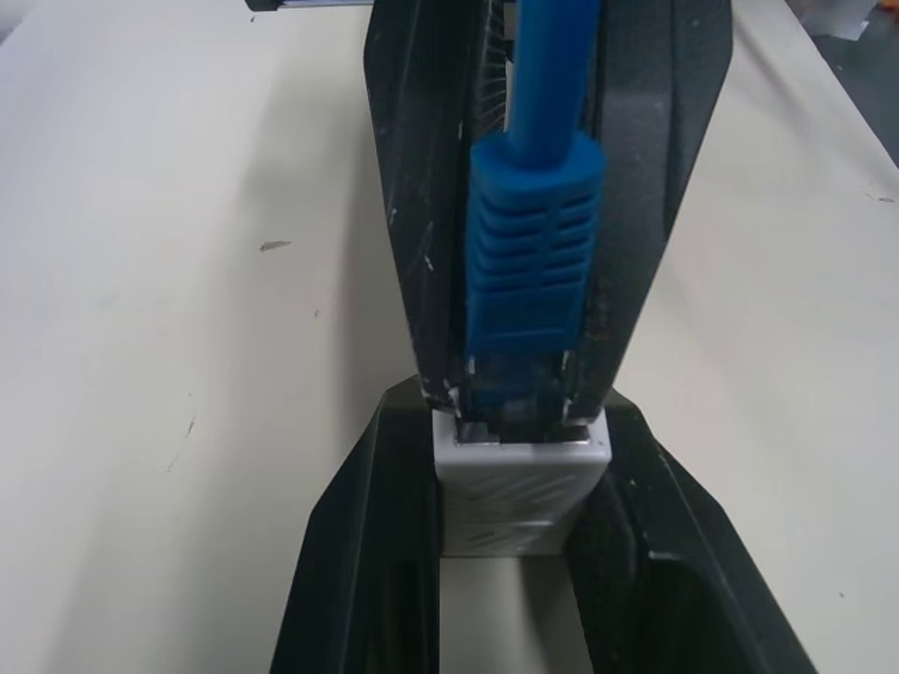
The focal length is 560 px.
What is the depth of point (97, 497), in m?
0.097
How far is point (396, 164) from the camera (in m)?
0.060
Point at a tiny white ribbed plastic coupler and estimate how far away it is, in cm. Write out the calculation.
Position in the image: (517, 485)
Endpoints: (440, 484), (596, 484)
Apparent size = 596 - 440 = 156 px
Physical size ≈ 1.9 cm
Distance = focal length * physical size / apparent size = 560 * 1.9 / 156 = 6.8 cm
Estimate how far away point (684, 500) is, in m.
0.064
